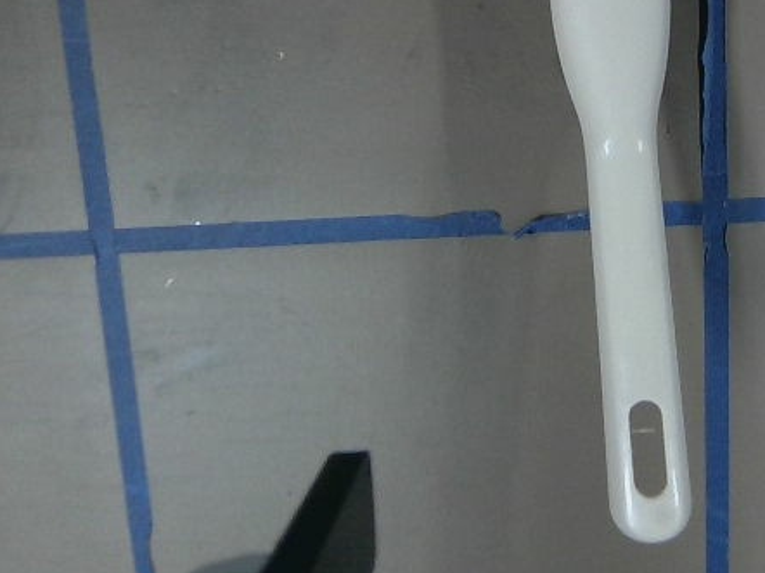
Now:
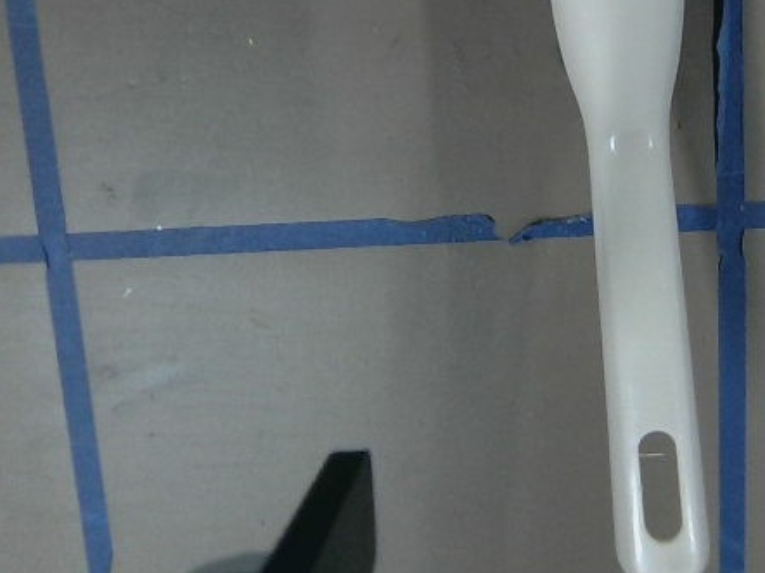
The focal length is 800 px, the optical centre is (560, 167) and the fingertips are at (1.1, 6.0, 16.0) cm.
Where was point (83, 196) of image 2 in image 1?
[130, 195]
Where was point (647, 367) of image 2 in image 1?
[637, 345]
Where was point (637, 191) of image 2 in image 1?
[628, 190]
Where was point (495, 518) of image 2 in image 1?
[501, 488]
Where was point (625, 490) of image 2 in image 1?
[617, 453]
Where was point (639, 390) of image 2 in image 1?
[630, 365]
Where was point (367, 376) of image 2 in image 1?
[385, 358]
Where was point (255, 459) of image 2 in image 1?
[283, 435]
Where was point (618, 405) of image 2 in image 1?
[611, 378]
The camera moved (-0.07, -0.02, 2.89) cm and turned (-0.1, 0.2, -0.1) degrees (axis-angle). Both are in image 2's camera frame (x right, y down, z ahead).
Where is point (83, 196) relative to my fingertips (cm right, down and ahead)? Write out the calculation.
Match in image 1: (130, 195)
Lens distortion: small
Without the rotation = (130, 195) rotated by (0.1, -0.2, 0.1) degrees = (126, 193)
Disparity in x = 126 − 83 = 43 px
Pixels from centre = 126 − 560 = -434 px
Depth = (focal length × move right − pixels from centre × move ahead) / disparity = (800 × (-0.07) − (-434) × 2.89) / 43 = (-56 − (-1254.26)) / 43 = 1198.26 / 43 = 27.9 cm
Right of the camera = (x − centre x) × depth / focal length = (83 − 560) × 27.9 / 800 = -16.6 cm
Down from the camera = (y − centre y) × depth / focal length = (196 − 167) × 27.9 / 800 = 1.0 cm
From the fingertips = (right, down, depth) − fingertips = (-16.6, 1.0, 27.9) − (1.1, 6.0, 16.0) = (-17.7, -5.0, 11.9) cm
Between the fingers? no
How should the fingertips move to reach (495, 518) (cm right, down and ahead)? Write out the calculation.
Match in image 1: (501, 488)
Lens distortion: small
Without the rotation = (501, 488) rotated by (0.1, -0.2, 0.1) degrees = (498, 486)
Disparity in y = 486 − 518 = -32 px
Pixels from centre = 486 − 167 = 319 px
Depth = (focal length × move down − pixels from centre × move ahead) / disparity = (800 × (-0.02) − 319 × 2.89) / (-32) = (-16 − 921.91) / (-32) = -937.91 / (-32) = 29.3 cm
Right of the camera = (x − centre x) × depth / focal length = (495 − 560) × 29.3 / 800 = -2.4 cm
Down from the camera = (y − centre y) × depth / focal length = (518 − 167) × 29.3 / 800 = 12.9 cm
From the fingertips = (right, down, depth) − fingertips = (-2.4, 12.9, 29.3) − (1.1, 6.0, 16.0) = (-3.5, 6.9, 13.3) cm
Between the fingers? no
